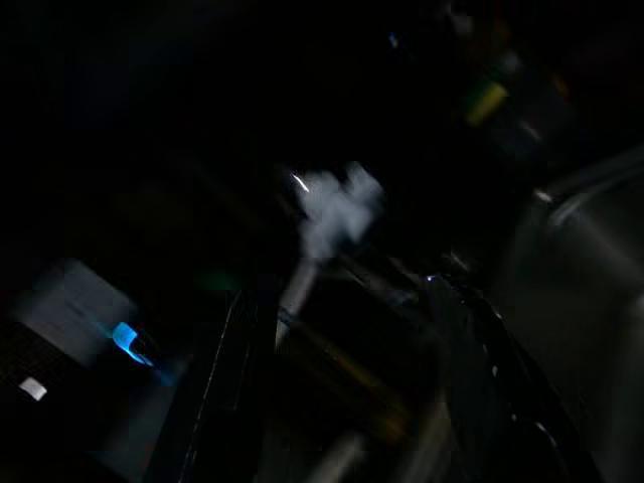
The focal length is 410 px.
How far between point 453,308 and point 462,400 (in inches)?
0.82

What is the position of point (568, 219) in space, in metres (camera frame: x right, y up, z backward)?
(0.316, 0.023, -0.528)

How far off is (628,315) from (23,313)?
723mm

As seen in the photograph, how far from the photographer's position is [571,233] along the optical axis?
1.715 feet

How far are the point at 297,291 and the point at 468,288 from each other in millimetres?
296

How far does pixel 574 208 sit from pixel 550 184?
53 mm

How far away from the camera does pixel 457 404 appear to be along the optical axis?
3.39 inches

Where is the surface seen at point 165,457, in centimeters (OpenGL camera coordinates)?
(-2.3, -3.3, -6.0)

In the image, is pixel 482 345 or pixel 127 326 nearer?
pixel 482 345

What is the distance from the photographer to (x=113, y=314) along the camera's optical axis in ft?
1.545

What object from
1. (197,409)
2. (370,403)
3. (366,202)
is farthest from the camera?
(370,403)

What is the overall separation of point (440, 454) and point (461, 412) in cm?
38.7

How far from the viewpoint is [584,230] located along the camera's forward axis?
0.517 metres

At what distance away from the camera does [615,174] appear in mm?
488

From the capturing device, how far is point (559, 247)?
0.523 meters

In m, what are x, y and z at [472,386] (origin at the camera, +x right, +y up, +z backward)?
(0.029, -0.030, -0.081)

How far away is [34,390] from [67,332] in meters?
0.064

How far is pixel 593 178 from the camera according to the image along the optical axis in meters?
0.512

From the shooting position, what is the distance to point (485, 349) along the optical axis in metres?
0.078

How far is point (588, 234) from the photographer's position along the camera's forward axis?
0.516 metres

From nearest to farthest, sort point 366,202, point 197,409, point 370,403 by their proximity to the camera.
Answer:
point 197,409 < point 366,202 < point 370,403

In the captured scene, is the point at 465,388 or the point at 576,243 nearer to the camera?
the point at 465,388

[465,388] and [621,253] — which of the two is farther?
[621,253]
